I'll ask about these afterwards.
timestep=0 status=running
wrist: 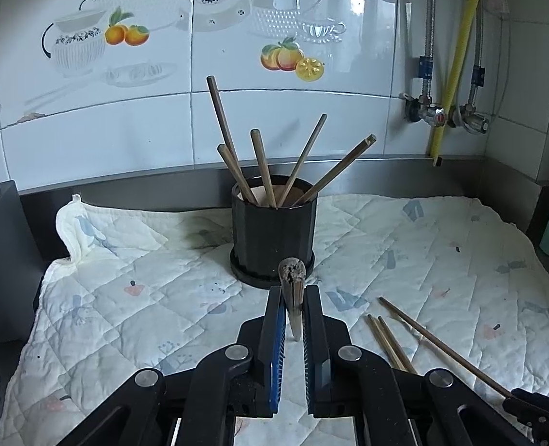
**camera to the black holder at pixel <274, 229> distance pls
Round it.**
0.33 m.

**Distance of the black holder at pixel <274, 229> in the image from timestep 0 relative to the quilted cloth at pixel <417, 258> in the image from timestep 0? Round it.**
0.24 m.

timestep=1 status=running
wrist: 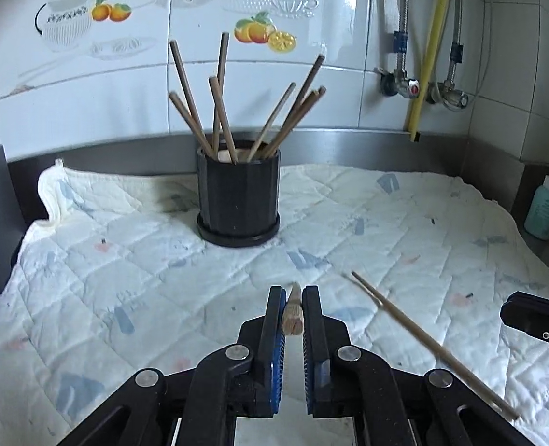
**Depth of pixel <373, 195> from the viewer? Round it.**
0.50 m.

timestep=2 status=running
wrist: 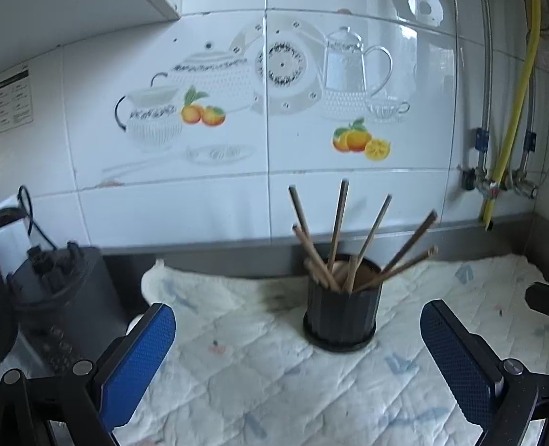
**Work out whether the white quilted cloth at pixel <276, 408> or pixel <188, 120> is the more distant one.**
Pixel <188, 120>.

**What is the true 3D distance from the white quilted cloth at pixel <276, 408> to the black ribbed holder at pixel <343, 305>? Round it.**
0.16 m.

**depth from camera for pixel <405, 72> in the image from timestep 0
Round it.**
0.44 m.

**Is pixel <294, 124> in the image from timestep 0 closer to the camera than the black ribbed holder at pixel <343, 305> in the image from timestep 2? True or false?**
False.

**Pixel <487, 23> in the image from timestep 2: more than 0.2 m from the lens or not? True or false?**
True.

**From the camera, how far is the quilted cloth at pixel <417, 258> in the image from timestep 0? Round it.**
0.42 m.

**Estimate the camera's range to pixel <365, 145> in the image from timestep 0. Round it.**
0.25 m.

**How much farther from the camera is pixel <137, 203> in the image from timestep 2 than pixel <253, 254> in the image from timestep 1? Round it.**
0.09 m.

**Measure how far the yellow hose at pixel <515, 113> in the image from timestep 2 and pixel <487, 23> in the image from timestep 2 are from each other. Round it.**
0.18 m.

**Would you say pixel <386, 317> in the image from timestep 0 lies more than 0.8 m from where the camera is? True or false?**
False.

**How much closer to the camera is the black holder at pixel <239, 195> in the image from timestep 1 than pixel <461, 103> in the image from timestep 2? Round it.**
0.08 m.

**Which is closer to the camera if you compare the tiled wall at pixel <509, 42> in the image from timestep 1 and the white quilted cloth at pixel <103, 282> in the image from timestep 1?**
The white quilted cloth.

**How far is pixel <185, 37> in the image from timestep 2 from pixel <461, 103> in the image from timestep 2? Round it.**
0.48 m.

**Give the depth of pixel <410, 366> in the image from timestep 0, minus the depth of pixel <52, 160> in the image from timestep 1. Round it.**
-0.11 m.

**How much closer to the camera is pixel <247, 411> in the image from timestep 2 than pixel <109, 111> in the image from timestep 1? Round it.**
0.08 m.

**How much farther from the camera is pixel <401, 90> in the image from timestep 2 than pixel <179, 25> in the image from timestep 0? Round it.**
0.09 m.

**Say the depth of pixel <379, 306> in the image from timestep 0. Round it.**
0.33 m.

